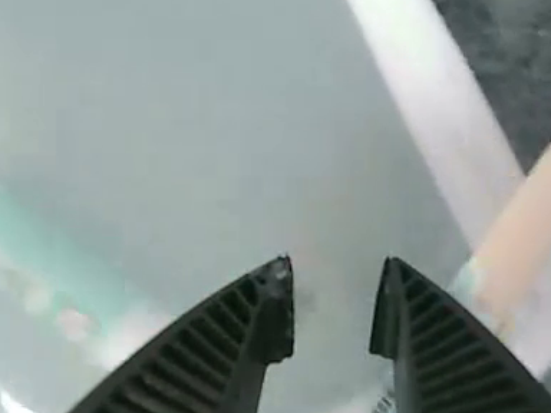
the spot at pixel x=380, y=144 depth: 15.9cm
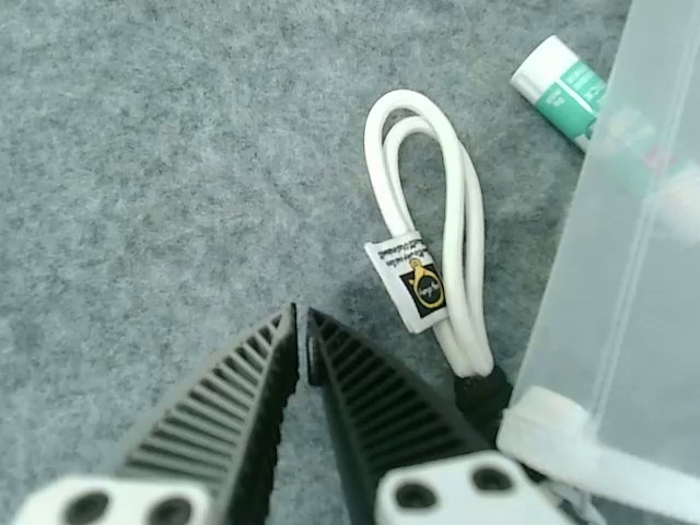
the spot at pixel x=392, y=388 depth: 9.9cm
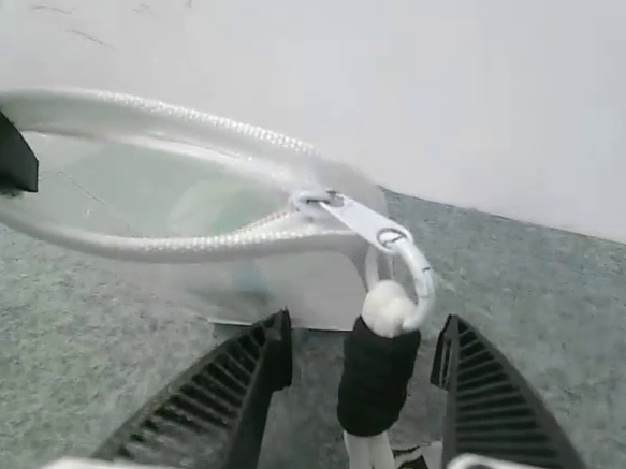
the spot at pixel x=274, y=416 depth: 24.6cm
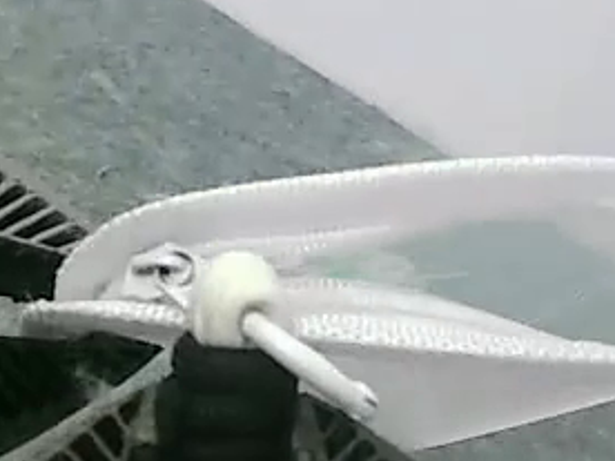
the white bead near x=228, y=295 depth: 13.2cm
